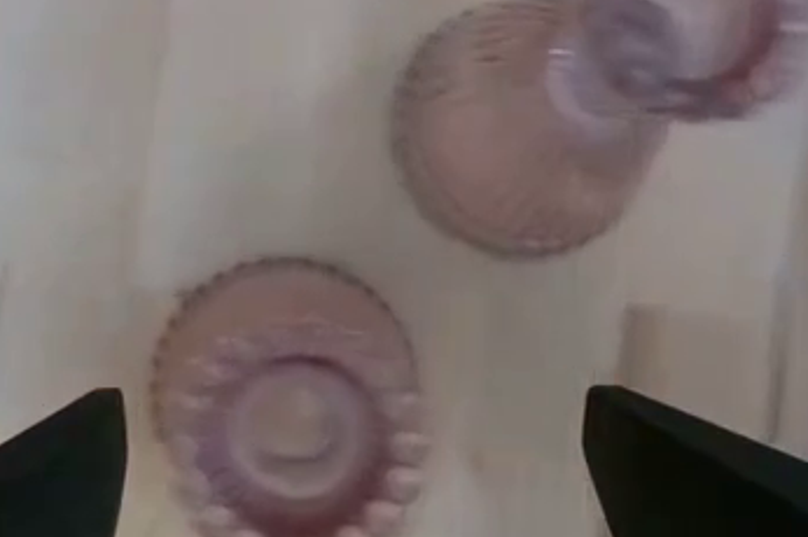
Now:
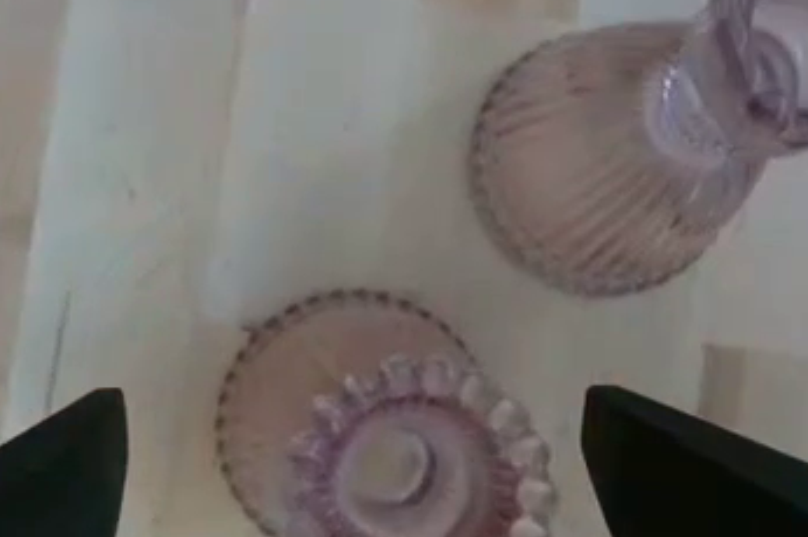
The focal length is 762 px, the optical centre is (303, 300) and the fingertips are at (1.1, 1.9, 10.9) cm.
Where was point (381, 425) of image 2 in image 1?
[273, 383]
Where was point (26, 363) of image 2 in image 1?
out of view
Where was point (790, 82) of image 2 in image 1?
[671, 51]
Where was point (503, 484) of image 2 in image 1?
[388, 437]
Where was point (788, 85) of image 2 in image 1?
[668, 53]
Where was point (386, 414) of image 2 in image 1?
[274, 373]
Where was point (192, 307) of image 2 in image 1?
[125, 276]
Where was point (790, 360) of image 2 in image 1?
[707, 319]
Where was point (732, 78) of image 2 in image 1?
[594, 50]
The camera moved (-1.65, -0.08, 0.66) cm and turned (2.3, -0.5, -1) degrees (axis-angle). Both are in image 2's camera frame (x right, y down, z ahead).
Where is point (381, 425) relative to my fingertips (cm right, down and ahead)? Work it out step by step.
Same point in image 1: (273, 383)
Lens distortion: small
With the camera's turn undone = (273, 383) rotated by (-2.3, 0.5, 1) degrees = (278, 414)
Disparity in x = 278 − 381 = -103 px
Pixels from centre = 278 − 303 = -25 px
Depth = (focal length × move right − pixels from centre × move ahead) / disparity = (762 × (-1.65) − (-25) × 0.66) / (-103) = (-1257.3 − (-16.5)) / (-103) = -1240.8 / (-103) = 12.0 cm
Right of the camera = (x − centre x) × depth / focal length = (381 − 303) × 12.0 / 762 = 1.2 cm
Down from the camera = (y − centre y) × depth / focal length = (425 − 300) × 12.0 / 762 = 2.0 cm
Offset = (right, down, depth) − fingertips = (1.2, 2.0, 12.0) − (1.1, 1.9, 10.9) = (0.1, 0.1, 1.1) cm
Between the fingers? maybe
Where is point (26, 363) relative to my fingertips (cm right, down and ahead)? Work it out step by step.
Same point in image 1: out of view, so can't triangulate
Depth ≈ 19.3 cm
Right of the camera = (x − centre x) × depth / focal length = (26 − 303) × 19.3 / 762 = -7.0 cm
Down from the camera = (y − centre y) × depth / focal length = (363 − 300) × 19.3 / 762 = 1.6 cm
Offset = (right, down, depth) − fingertips = (-7.0, 1.6, 19.3) − (1.1, 1.9, 10.9) = (-8.1, -0.3, 8.4) cm
Between the fingers? no
